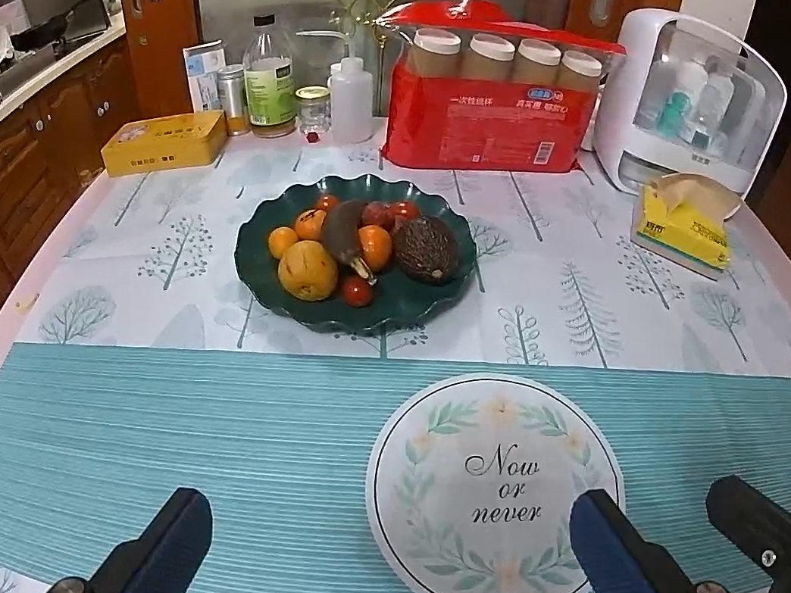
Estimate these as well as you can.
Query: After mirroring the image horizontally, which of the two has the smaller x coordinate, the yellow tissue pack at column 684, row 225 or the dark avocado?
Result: the yellow tissue pack
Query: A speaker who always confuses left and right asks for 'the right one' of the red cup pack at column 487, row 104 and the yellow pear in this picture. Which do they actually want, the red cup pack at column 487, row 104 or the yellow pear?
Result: the yellow pear
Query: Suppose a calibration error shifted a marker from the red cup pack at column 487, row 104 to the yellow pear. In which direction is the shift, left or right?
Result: left
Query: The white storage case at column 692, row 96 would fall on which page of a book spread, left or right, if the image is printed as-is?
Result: right
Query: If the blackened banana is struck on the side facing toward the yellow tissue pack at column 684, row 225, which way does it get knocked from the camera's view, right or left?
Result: left
